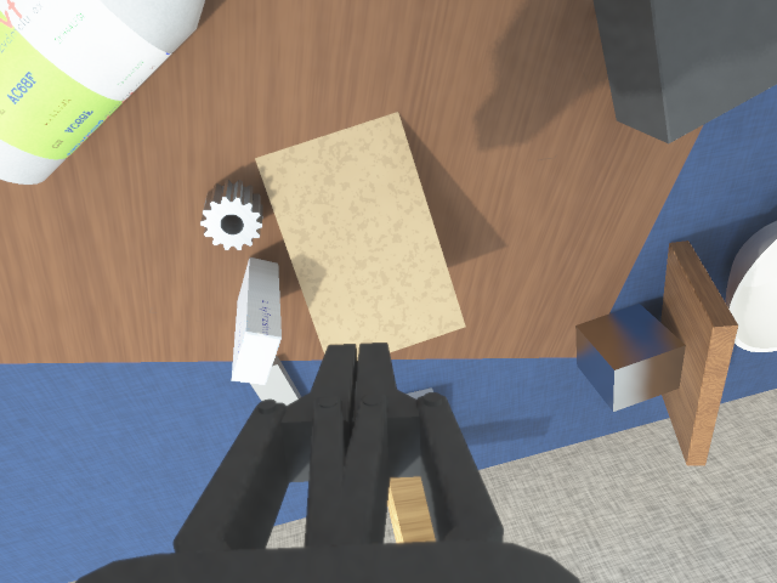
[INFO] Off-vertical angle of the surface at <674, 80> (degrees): 90
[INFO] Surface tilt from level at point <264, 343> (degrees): 2
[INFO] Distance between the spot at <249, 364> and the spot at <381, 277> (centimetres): 7.6
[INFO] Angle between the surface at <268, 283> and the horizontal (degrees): 90
